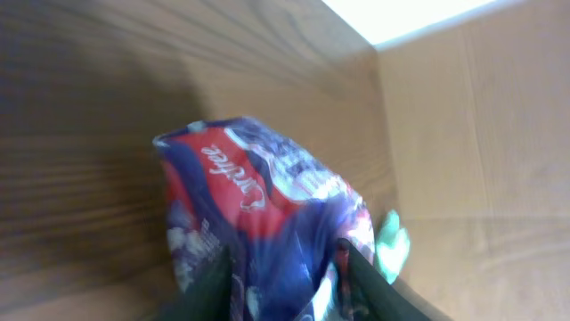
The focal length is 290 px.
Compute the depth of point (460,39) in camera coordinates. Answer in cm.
60.7 centimeters
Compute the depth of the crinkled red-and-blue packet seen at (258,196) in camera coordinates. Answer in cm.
9.8 centimeters
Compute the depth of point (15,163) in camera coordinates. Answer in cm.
13.5 centimeters
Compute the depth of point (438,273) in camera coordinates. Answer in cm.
63.8 centimeters
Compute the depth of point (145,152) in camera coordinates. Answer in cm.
18.8 centimeters
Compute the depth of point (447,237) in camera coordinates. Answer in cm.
62.9 centimeters
